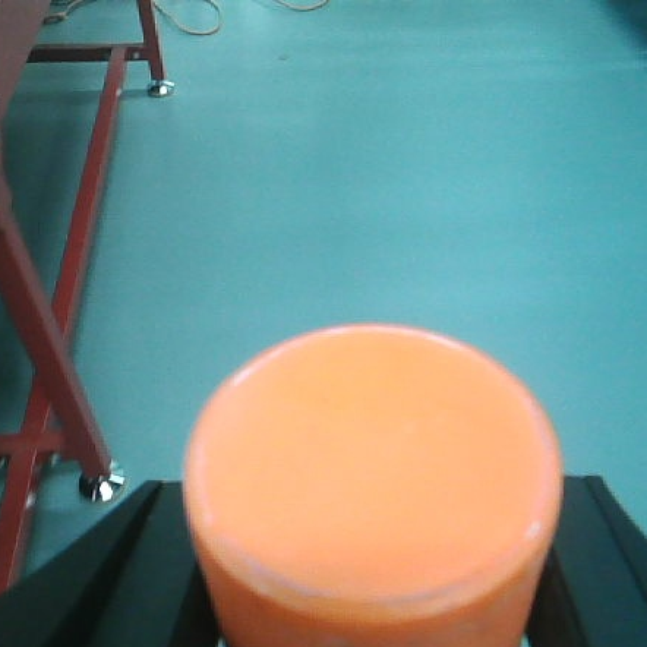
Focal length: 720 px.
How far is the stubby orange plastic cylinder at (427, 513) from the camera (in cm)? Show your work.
True span ~ 4.8 cm
Edges: (186, 513), (558, 513)
Span in the image = 558 - 186 = 372 px
Depth = focal length * true span / span in the image = 720 * 4.8 / 372 = 9.3 cm
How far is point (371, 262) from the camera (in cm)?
169.7
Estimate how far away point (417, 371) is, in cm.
10.7
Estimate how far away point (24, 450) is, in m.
1.27
